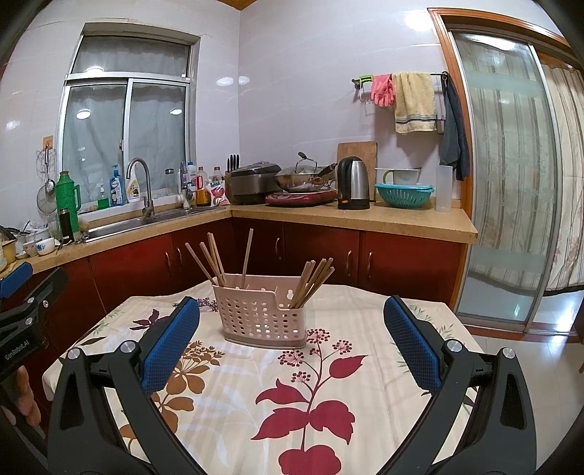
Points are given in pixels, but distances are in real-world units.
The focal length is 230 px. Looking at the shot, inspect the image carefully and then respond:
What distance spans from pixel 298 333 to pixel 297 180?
859 millimetres

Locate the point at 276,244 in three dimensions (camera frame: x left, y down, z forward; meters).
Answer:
(0.073, 0.044, 1.045)

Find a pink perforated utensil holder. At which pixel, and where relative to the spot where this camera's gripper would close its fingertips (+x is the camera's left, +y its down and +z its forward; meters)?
[263,317], offset (0.057, 0.124, 0.290)

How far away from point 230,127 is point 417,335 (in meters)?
2.02

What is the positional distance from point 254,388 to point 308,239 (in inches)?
25.99

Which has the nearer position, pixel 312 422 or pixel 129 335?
pixel 312 422

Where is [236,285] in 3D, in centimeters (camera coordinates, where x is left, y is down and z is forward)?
(12.2, 10.9, 47.1)

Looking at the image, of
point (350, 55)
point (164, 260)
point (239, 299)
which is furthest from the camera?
point (350, 55)

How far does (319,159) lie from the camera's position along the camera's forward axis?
142.7 centimetres

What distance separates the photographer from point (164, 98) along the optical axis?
1360 mm

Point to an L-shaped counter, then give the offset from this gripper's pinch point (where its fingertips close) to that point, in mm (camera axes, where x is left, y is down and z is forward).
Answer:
[365,219], offset (-254, -93, 630)

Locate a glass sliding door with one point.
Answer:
(511, 182)

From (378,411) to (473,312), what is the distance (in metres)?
1.56

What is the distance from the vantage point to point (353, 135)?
124.7 centimetres

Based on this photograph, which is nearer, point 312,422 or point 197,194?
point 312,422

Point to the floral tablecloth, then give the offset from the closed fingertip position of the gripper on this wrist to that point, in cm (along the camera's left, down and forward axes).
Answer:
[292,387], offset (0.1, 23.2, 20.3)

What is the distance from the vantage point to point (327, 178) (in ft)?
3.88

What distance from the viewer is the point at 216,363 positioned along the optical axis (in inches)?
15.24

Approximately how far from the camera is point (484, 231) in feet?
3.49

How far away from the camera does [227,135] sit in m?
1.73

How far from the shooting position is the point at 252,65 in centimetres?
155.9
